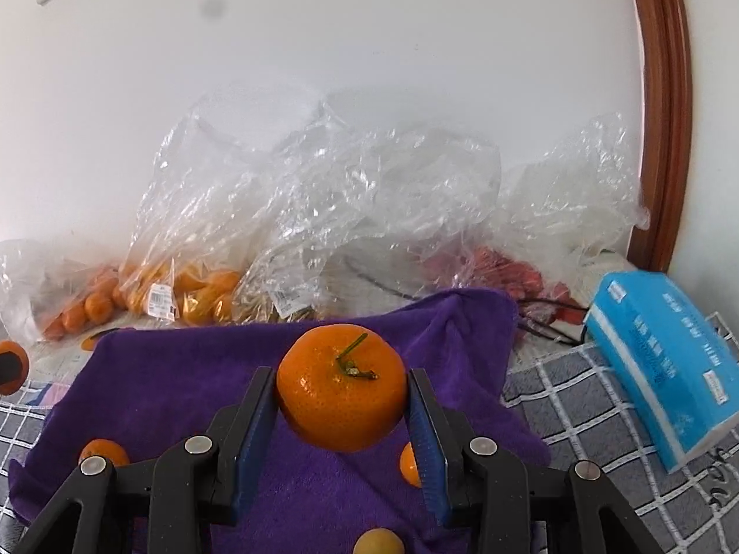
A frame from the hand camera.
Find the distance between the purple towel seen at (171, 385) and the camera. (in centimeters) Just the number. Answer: 28.5
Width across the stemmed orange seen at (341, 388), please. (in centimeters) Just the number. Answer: 4.0
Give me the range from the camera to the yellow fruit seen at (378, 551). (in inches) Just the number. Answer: 5.6
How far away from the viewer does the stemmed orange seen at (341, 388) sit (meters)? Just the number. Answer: 0.100
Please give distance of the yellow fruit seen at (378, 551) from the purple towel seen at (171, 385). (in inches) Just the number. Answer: 8.9
